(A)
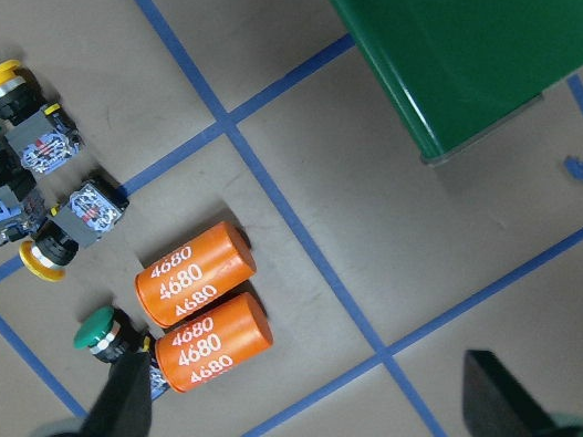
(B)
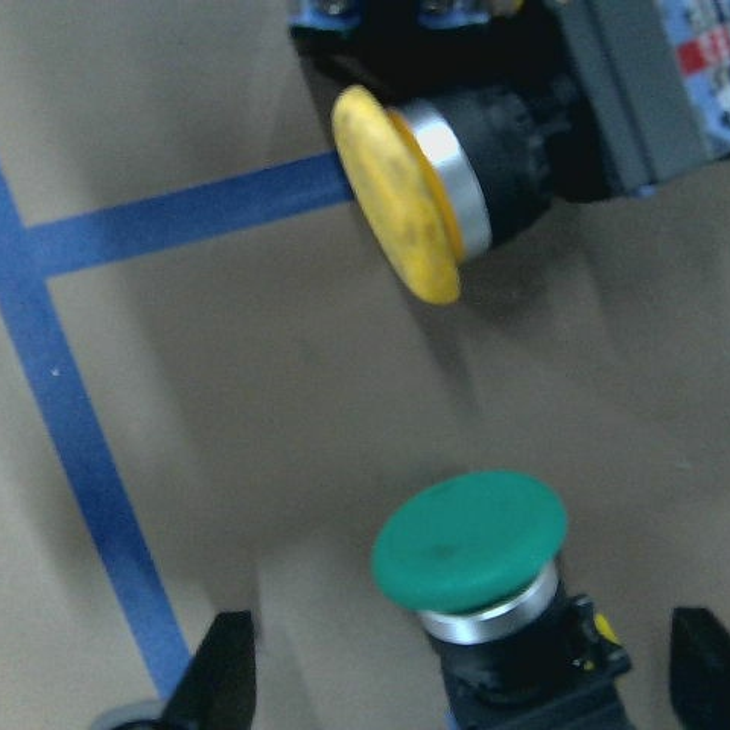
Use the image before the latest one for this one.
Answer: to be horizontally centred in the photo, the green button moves right.
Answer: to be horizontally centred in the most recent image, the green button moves left.
